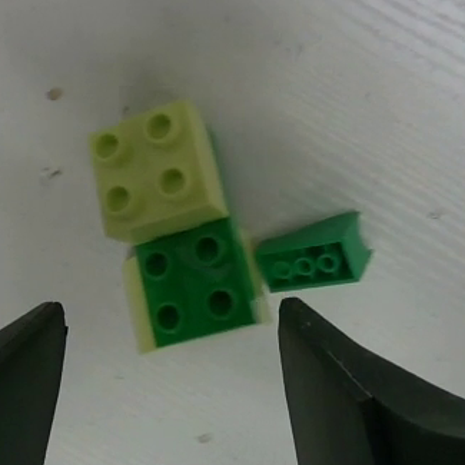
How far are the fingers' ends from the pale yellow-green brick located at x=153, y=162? 41 mm
